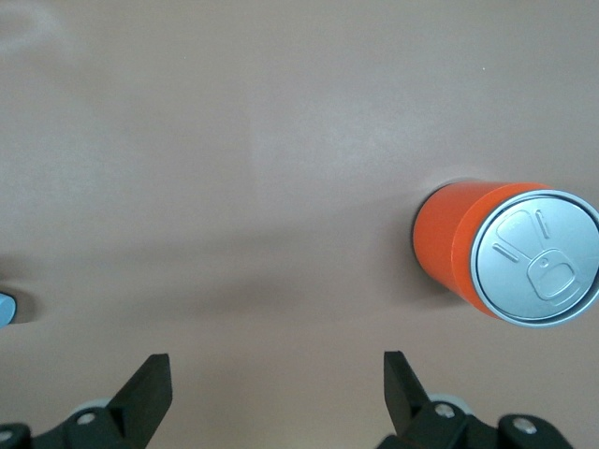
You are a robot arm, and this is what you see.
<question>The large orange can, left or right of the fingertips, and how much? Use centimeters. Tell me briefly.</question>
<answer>25.8 cm to the right to line up with the large orange can.</answer>
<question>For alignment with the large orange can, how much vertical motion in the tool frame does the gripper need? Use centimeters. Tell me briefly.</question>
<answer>Offset is 0.5 cm up.</answer>
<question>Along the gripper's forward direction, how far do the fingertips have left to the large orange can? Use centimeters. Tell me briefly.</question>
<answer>25.4 cm from the fingertips.</answer>
